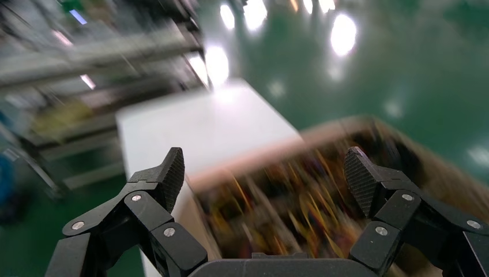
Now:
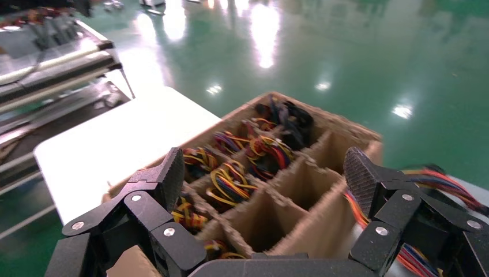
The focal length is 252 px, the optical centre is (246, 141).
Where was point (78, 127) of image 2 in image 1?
[157, 105]
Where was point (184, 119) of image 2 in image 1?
[257, 120]
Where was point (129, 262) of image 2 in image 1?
hidden
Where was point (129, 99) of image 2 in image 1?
[203, 85]
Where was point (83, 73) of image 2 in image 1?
[171, 55]
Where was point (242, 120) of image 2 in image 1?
[335, 146]
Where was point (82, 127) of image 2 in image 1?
[161, 106]
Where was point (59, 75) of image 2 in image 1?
[151, 53]
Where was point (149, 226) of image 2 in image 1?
on the gripper
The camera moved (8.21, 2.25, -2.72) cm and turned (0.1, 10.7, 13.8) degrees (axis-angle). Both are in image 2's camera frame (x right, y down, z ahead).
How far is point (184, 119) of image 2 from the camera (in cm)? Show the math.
In image 1: (257, 120)
Lens distortion: small
Corrected for the turn = (257, 120) rotated by (-0.1, -10.7, -13.8) degrees = (205, 124)
Disparity in x = 205 - 184 = 21 px
Pixels from centre = 205 - 246 = -41 px
Depth = (focal length × move right - pixels from centre × move ahead) / disparity = (252 × 8.21 - (-41) × (-2.72)) / 21 = (2068.92 - 111.52) / 21 = 1957.4 / 21 = 93.2 cm
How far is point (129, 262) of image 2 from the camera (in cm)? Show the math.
In image 1: hidden, so can't triangulate
Estimated depth ≈ 31.0 cm
